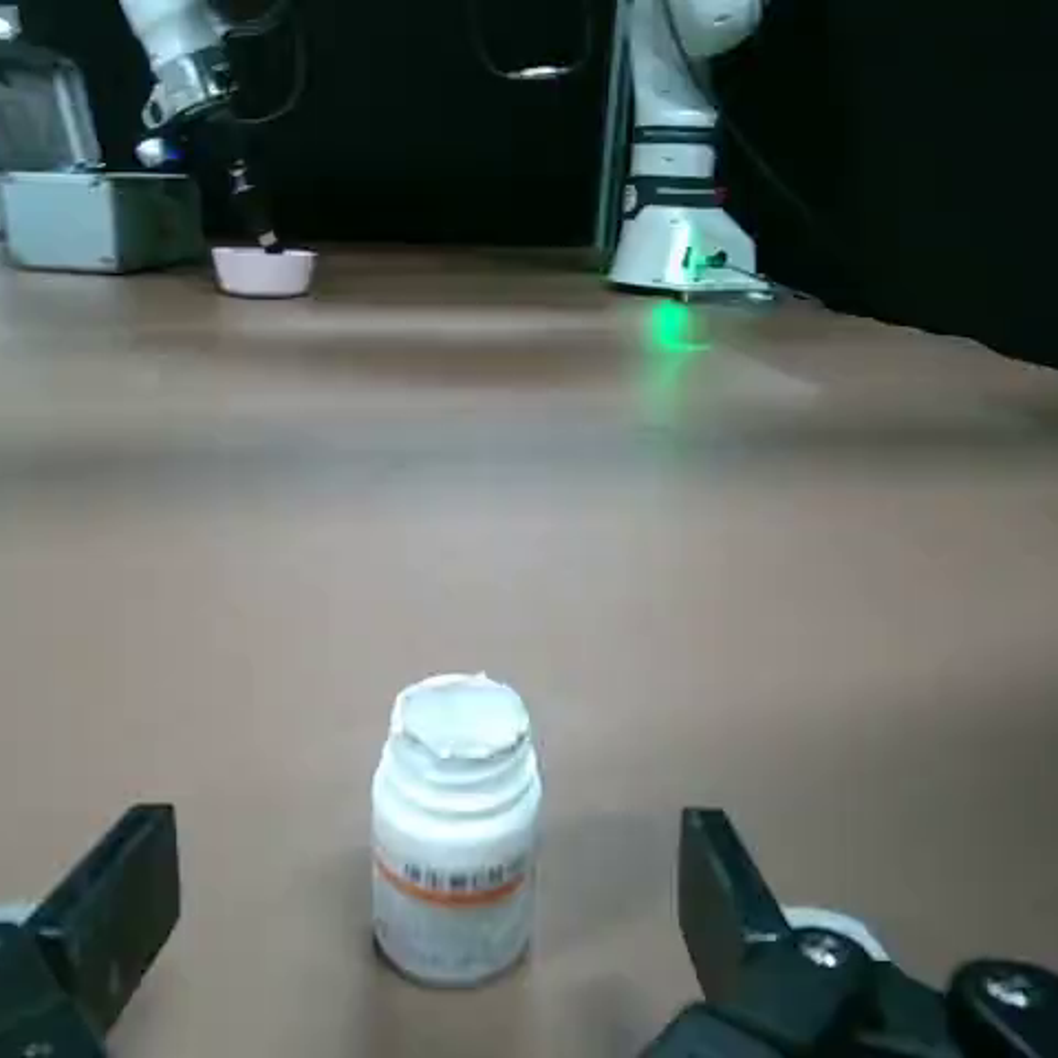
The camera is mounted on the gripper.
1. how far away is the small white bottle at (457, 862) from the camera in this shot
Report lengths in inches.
About 6.2 inches.
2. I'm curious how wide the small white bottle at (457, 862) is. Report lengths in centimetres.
I'd say 3.2 centimetres.
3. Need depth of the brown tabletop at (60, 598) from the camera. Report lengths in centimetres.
The brown tabletop at (60, 598) sits about 31.2 centimetres away.
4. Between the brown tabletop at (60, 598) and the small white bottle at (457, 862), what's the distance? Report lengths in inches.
The distance is about 8.6 inches.
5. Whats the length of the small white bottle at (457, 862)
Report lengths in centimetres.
Around 6.3 centimetres, longest side.
